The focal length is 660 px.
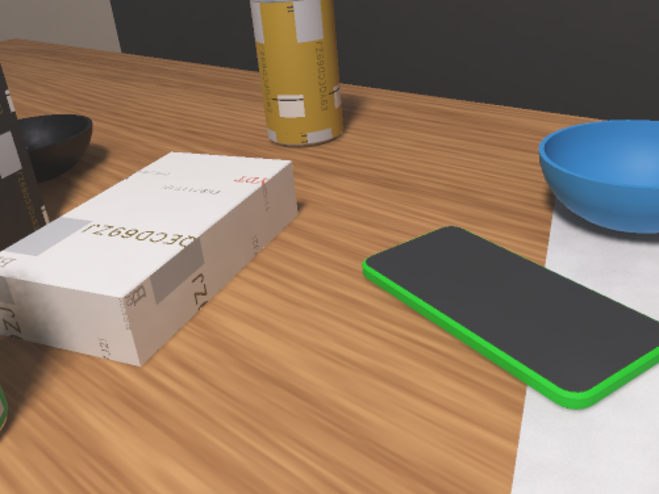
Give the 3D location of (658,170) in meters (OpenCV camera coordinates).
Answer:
(0.207, -0.049, 0.416)

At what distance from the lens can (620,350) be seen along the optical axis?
272mm

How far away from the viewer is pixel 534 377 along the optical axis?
264 mm

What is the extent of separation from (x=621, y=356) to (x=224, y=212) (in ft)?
0.67

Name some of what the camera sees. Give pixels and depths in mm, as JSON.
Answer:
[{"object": "phone", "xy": [522, 315], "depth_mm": 300}, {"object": "bowl", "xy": [643, 164], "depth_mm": 422}]

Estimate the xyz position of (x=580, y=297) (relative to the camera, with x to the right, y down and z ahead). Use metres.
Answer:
(0.117, 0.024, 0.309)

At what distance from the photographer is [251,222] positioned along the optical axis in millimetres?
382

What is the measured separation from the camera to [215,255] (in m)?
0.35

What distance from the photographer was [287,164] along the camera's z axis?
0.41 metres

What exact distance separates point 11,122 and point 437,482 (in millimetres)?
338

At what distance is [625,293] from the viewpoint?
323mm

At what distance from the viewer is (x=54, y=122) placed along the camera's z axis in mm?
581

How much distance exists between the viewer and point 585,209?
362 millimetres

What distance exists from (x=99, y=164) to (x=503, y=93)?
52.6 centimetres
